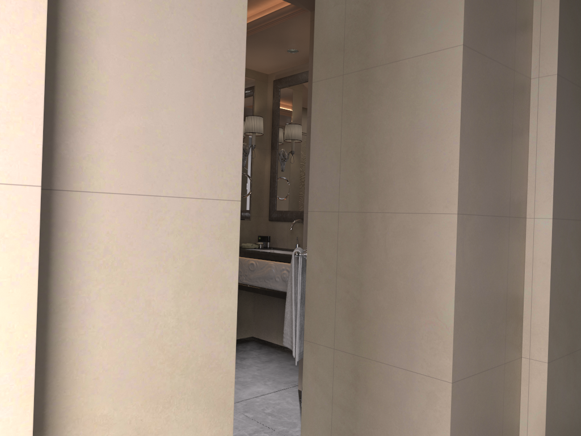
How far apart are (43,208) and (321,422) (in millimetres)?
1854

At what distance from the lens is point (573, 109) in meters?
2.34

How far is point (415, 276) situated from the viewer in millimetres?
2012

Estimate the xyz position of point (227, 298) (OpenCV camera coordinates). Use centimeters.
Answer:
(-15, 19, 119)

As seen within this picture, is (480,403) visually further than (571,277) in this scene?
No

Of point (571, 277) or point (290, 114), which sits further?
point (290, 114)

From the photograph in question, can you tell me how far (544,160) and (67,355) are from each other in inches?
81.9

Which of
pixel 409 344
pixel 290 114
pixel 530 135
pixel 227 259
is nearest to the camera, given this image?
pixel 227 259

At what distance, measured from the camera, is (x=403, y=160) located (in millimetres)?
2069

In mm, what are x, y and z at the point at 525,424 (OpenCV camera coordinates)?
(1059, 933, 2271)

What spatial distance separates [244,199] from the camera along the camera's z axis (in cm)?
465

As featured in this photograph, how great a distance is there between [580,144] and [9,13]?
2460mm

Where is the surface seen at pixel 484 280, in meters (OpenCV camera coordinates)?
(0.78, 0.25, 2.03)

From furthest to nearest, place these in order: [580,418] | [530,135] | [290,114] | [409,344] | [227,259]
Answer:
1. [290,114]
2. [580,418]
3. [530,135]
4. [409,344]
5. [227,259]

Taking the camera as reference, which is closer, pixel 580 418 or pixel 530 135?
pixel 530 135

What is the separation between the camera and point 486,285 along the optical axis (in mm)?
2046

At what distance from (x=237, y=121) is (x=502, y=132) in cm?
138

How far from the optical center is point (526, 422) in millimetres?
2265

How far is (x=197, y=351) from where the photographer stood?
1.14 metres

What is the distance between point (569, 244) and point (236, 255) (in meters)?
1.84

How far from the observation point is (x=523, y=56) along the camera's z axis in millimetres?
2235

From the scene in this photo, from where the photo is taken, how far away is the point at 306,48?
4045 millimetres

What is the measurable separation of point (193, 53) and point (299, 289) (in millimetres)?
1843
